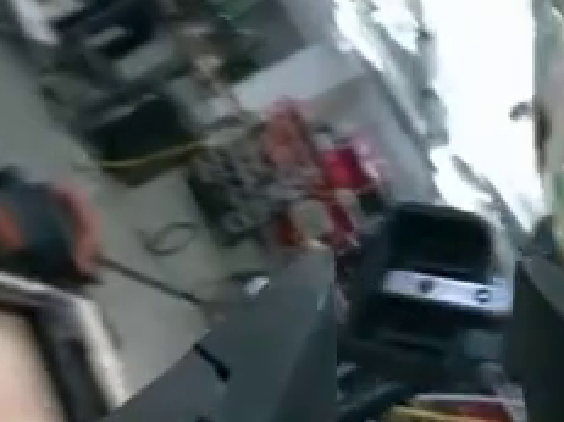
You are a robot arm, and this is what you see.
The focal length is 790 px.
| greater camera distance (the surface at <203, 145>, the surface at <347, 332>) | the surface at <203, 145> |
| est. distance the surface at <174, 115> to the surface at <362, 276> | 15.1 feet |
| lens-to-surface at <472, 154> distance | 15.5 feet |
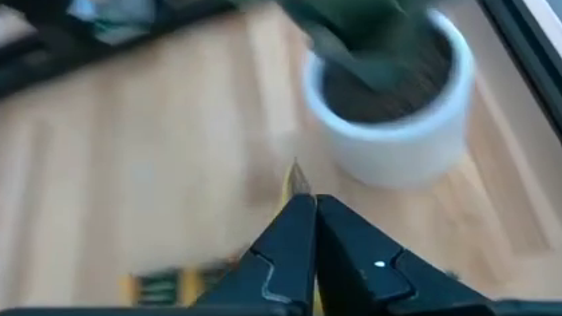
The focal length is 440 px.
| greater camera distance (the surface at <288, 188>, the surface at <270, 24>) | the surface at <270, 24> |
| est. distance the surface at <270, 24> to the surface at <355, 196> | 0.6 feet |
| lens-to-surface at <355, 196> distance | 1.0 feet |
